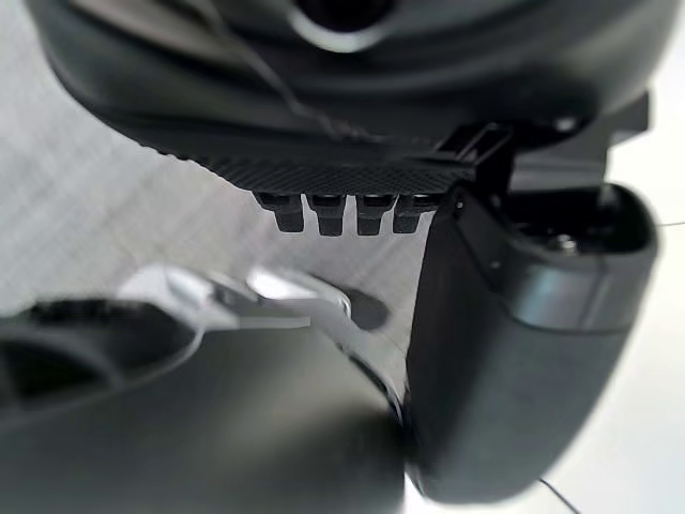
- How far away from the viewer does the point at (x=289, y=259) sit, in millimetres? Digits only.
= 649
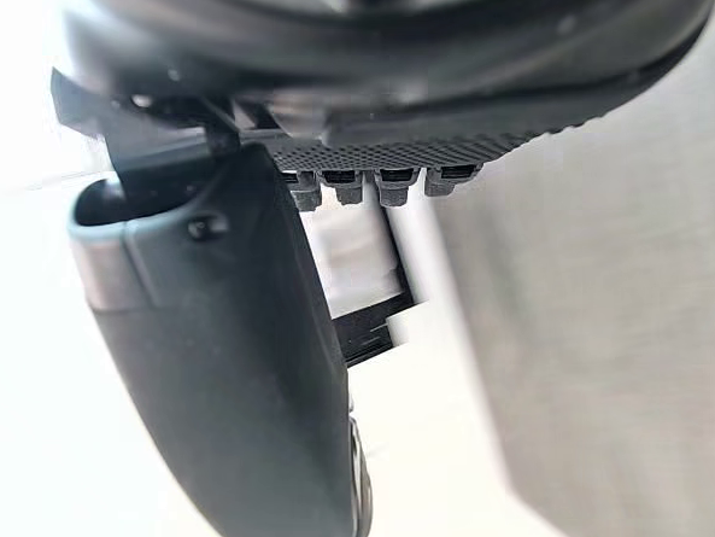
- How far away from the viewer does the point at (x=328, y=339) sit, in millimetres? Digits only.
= 67
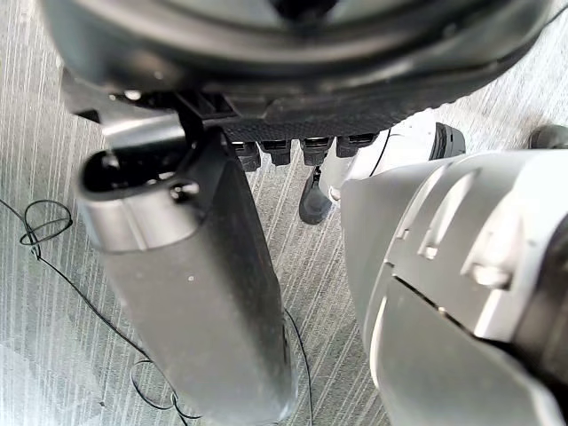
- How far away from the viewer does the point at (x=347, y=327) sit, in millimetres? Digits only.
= 674
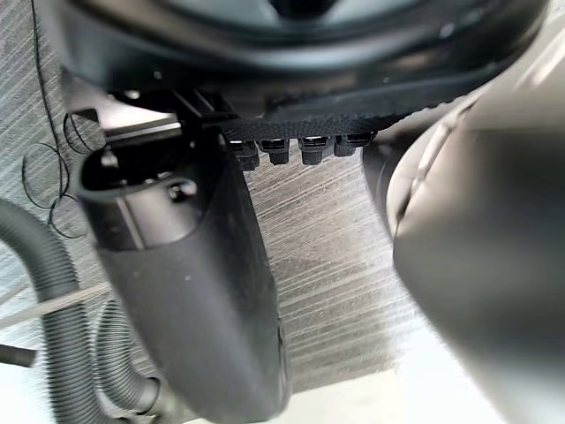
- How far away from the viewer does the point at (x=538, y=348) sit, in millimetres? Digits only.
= 46
